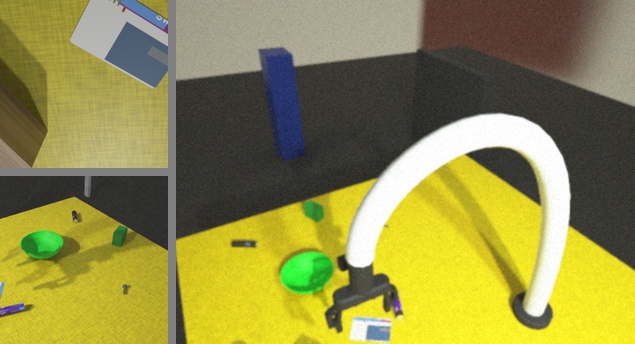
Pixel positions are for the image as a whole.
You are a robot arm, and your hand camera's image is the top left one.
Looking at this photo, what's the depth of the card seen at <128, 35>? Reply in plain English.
0.18 m.

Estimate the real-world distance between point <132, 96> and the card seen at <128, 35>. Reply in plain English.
Roughly 0.05 m.

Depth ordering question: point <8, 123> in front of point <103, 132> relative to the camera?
yes

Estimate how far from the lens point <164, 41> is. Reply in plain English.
Estimated at 0.17 m.

